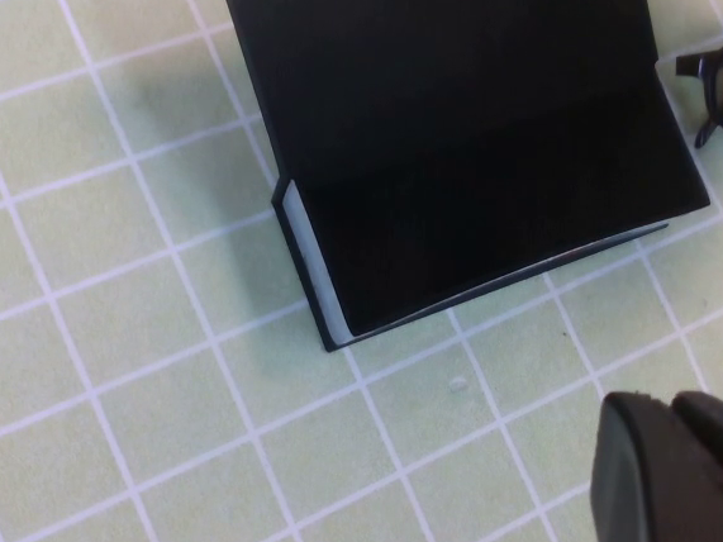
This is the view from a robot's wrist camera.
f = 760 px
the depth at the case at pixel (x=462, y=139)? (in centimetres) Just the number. 29.3
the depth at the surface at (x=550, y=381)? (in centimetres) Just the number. 33.0
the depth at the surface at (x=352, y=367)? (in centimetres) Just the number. 31.6
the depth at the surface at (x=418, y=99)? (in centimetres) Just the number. 28.6
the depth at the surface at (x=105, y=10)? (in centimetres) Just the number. 32.7
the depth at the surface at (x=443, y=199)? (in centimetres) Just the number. 29.2
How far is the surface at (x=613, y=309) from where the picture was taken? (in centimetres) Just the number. 34.3
